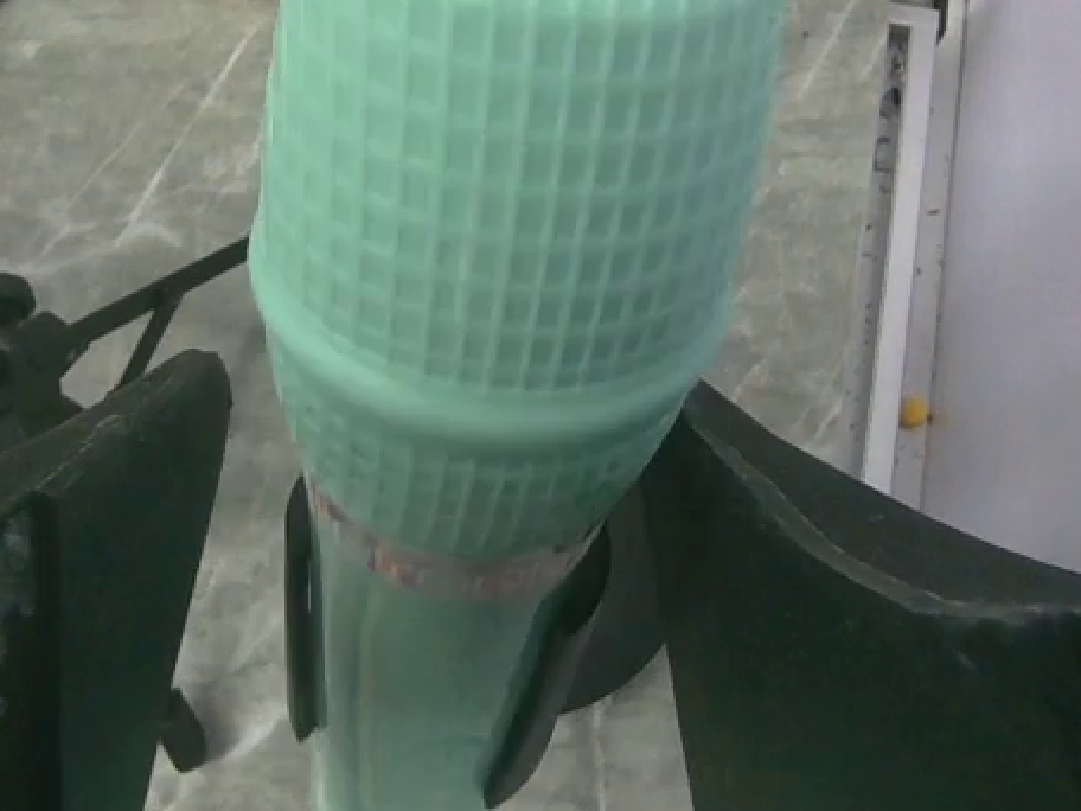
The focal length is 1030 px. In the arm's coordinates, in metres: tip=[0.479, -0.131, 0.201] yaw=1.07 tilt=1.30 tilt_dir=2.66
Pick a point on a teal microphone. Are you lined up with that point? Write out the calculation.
Teal microphone: at (515, 143)
Where the gripper would land, going straight down: (422, 383)
Error right in the image ≈ 0.013 m
Error up in the image ≈ -0.011 m, after correcting for the viewing angle (in raw pixels, the point is above the landing spot)
Image right, in the arm's axes = (cos(yaw), sin(yaw)) = (cos(1.07), sin(1.07)) = (0.480, 0.877)
Image up, in the arm's axes = (-sin(yaw), cos(yaw)) = (-0.877, 0.480)
Move = error right × image right + error up × image up = 0.013 × (0.480, 0.877) + (-0.011) × (-0.877, 0.480) = (0.016, 0.006) m
Target = tip + move = (0.479, -0.131) + (0.016, 0.006) = (0.495, -0.125) m
Length of the move = √(0.016² + 0.006²) = 0.017 m
Lined up (within 0.02 m)? 0.017 < 0.02, so yes
